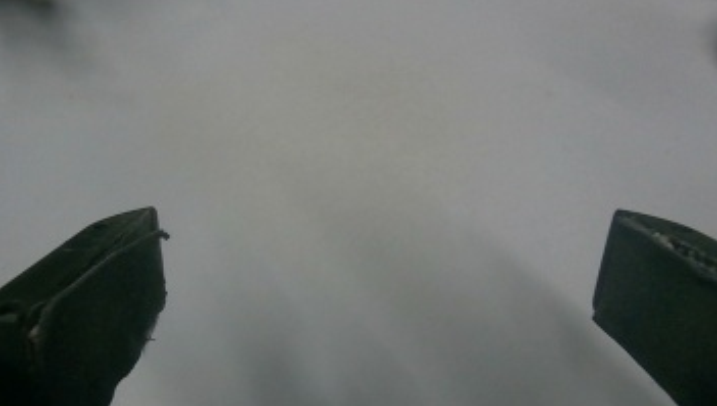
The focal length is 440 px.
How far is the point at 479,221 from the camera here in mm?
185

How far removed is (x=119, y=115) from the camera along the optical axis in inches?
8.72

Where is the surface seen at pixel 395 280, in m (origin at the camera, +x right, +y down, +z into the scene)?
(0.014, 0.029, 0.169)

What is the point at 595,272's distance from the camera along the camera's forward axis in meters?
0.171

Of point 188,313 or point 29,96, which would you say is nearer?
point 188,313

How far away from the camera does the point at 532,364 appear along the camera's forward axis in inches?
5.94

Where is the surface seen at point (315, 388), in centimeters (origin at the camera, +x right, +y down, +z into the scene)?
(-1.4, 6.1, 14.5)

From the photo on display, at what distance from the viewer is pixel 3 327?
0.052m

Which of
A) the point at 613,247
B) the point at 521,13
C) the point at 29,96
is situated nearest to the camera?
the point at 613,247

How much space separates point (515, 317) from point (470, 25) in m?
0.183

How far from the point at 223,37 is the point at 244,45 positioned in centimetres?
1.7

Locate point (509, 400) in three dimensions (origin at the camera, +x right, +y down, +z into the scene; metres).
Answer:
(0.048, 0.063, 0.144)

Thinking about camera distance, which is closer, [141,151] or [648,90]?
[141,151]

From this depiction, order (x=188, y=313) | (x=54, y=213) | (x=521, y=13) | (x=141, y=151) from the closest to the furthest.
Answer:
(x=188, y=313) < (x=54, y=213) < (x=141, y=151) < (x=521, y=13)

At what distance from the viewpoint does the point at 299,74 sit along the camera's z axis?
0.791 feet

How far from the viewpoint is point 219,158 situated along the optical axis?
0.204 m

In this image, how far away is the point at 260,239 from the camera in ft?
0.586

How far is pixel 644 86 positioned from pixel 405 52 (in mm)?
124

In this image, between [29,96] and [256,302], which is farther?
[29,96]

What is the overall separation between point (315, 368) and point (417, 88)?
0.151 meters

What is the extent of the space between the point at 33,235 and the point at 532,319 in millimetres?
201

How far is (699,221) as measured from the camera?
18.5 cm

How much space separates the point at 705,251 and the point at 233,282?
0.141 m
